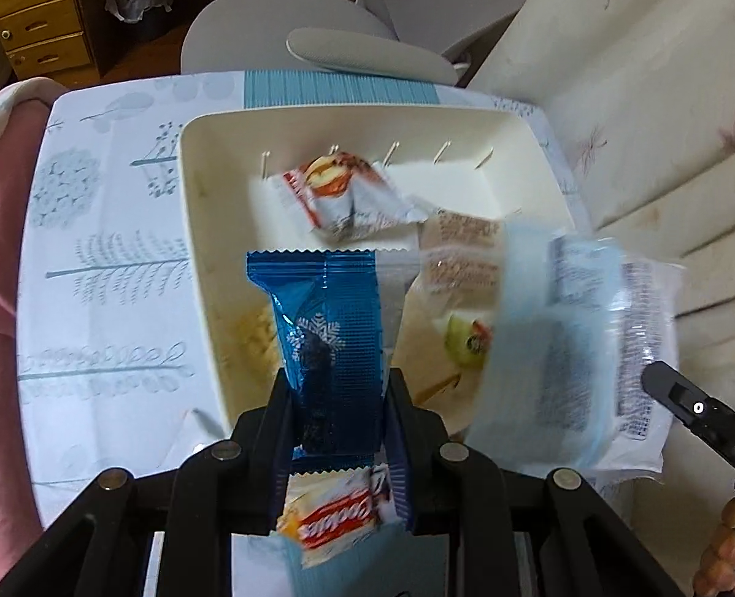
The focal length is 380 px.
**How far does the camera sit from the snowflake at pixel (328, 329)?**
10.2 cm

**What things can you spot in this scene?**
I can see a black gripper, a blue packet, a white bin, several other wrapped packets, a patterned tablecloth, a grey chair, a wooden drawer unit and a pale curtain-like fabric.

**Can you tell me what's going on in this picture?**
A black gripper holds a shiny blue packet over a white bin of wrapped items on a patterned tablecloth, while another dark tool at the right holds a translucent wrapper.

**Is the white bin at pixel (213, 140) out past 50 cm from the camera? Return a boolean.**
false

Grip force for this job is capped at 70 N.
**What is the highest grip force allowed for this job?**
The grip force is capped at 70 N.

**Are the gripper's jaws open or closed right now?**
The jaws are closed around a packet.

